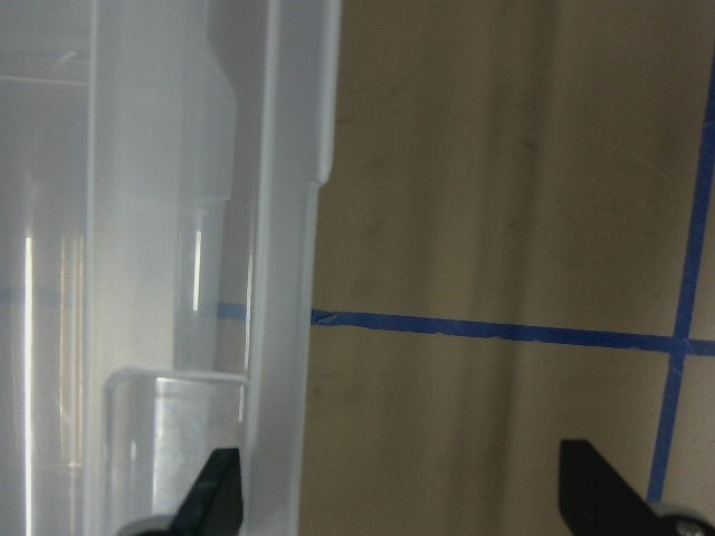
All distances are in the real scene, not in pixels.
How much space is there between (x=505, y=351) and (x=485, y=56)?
0.177m

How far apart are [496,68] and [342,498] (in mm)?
281

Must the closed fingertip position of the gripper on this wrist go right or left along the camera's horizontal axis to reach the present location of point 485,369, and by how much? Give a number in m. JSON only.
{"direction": "right", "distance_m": 0.066}

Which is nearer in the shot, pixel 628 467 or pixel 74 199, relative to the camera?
pixel 74 199

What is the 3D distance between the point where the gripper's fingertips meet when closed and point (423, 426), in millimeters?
176

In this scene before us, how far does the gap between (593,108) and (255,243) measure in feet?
0.707

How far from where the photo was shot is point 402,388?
32.5 centimetres

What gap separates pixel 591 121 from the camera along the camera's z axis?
306mm

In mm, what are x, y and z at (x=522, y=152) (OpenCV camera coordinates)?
(96, -69, 308)

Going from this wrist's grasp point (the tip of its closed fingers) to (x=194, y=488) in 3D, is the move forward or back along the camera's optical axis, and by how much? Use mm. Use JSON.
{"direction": "back", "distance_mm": 38}

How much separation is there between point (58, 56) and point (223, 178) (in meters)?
0.118

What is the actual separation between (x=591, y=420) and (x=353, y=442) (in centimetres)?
15.1

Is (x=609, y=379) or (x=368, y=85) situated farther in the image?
(x=609, y=379)

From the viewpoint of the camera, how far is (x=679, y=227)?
1.028ft

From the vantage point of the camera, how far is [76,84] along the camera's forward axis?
0.302 metres

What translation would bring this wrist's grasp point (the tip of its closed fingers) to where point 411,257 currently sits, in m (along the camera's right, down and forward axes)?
(0.020, -0.064, 0.156)

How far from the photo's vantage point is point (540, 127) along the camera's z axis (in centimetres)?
30.7

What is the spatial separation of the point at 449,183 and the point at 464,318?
3.27 inches

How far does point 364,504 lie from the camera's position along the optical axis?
1.097ft

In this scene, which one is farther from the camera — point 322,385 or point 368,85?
point 322,385

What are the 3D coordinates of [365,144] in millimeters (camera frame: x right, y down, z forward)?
(4, -73, 308)

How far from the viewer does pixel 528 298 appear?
319mm

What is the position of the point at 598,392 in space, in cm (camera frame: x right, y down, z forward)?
(14.9, 7.8, 32.5)

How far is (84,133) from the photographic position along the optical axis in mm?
305

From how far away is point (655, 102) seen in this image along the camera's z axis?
305mm
